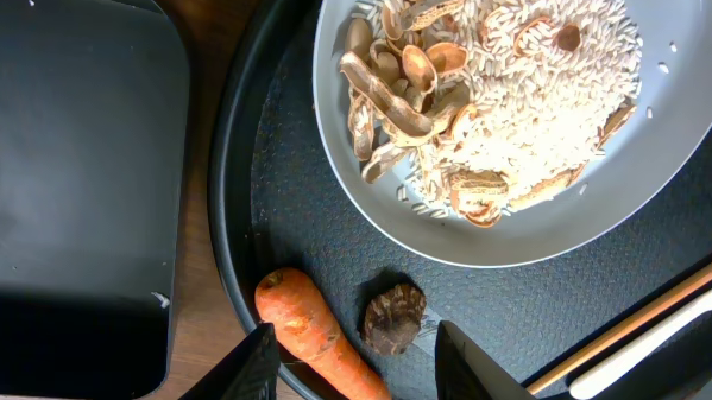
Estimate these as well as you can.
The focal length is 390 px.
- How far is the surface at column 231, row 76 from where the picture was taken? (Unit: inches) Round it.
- Approx. 6 inches.
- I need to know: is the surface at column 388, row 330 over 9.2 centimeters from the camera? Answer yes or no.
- Yes.
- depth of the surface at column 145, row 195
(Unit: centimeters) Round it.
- Approx. 19 centimeters.
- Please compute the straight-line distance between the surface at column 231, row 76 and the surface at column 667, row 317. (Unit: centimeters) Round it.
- Approx. 31 centimeters.
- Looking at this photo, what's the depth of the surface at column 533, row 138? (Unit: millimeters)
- Approx. 171 millimeters.
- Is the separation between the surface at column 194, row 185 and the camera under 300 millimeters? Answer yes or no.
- Yes.
